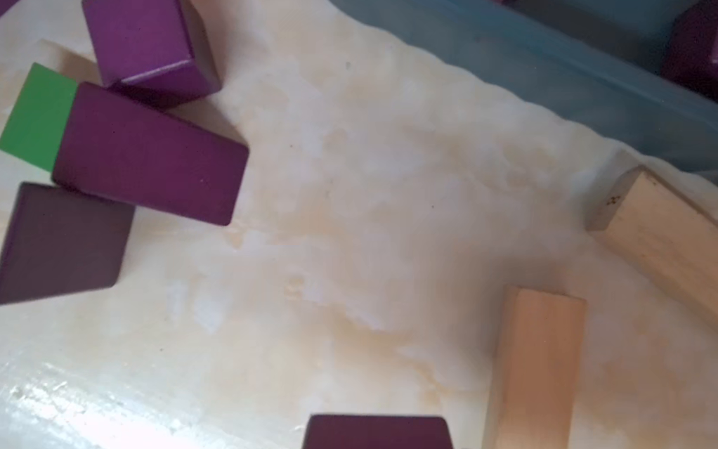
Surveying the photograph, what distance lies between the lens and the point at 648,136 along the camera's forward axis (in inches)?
6.05

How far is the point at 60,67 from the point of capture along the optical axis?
0.177 metres

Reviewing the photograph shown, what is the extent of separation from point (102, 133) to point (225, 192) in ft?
0.141

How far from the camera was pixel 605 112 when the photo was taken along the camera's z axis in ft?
0.503

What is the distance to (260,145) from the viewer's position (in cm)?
17.7

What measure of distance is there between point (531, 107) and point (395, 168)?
56 mm

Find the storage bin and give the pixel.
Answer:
(568, 76)

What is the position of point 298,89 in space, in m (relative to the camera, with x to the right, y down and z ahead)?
(-0.022, -0.048, 0.178)

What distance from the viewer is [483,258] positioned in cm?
17.6

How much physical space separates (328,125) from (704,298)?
145mm

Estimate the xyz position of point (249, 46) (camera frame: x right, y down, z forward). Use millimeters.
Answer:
(-41, -63, 178)

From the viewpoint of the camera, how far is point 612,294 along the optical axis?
17.5 cm

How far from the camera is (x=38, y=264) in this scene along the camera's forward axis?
0.129 m

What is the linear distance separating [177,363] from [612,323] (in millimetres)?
161

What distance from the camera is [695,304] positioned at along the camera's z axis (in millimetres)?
167
